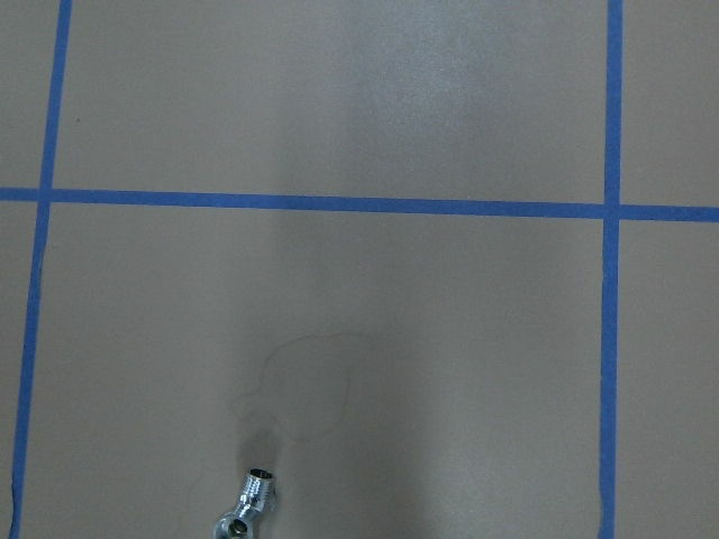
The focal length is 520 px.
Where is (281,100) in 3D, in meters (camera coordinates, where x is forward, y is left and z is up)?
(0.369, 0.056, 0.119)

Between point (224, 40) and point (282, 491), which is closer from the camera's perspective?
point (282, 491)

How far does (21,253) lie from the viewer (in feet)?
1.25

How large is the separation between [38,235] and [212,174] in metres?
0.14

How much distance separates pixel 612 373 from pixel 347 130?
24.0 cm

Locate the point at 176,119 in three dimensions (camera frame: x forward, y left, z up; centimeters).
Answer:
(37.6, 13.3, 10.7)

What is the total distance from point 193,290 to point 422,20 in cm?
24.9

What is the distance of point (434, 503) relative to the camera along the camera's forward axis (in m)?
0.34

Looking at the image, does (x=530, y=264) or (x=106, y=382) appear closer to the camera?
(x=530, y=264)

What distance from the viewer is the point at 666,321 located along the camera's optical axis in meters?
0.33

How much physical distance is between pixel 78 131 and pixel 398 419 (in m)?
0.31

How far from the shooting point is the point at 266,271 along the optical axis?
1.188 ft

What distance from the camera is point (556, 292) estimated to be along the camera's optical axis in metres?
0.34

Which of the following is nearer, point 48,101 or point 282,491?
point 282,491

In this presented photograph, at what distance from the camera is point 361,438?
34.8 centimetres

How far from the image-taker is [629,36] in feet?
1.14

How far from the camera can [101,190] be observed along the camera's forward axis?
37.8cm

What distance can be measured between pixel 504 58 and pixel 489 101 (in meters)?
0.03

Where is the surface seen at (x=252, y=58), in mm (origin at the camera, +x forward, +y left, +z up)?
(373, 78, 150)

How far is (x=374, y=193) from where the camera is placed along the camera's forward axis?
0.36 metres
